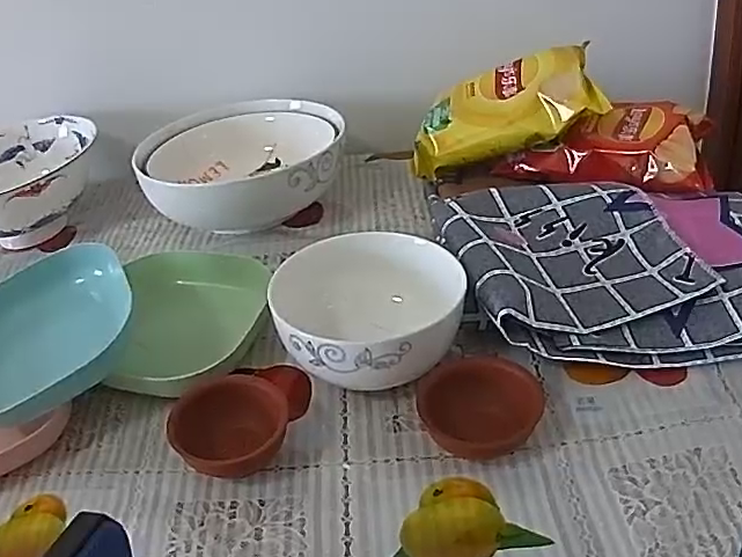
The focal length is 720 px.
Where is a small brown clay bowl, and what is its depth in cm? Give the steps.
Location: (482, 405)
Endpoints: (418, 407), (543, 407)
Size in the image = 543 − 418 = 125 px
Actual size ≈ 7.0 cm
Distance from the camera = focal length × actual size / size in the image = 720 × 7.0 / 125 = 40.3 cm
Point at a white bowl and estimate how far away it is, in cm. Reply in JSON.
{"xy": [366, 306], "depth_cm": 48.7}
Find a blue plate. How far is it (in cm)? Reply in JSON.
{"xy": [38, 337], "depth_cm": 44.2}
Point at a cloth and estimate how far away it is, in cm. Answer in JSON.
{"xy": [610, 275], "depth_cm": 49.5}
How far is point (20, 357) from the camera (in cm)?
42.9
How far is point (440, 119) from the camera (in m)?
0.632
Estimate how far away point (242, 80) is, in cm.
69.3
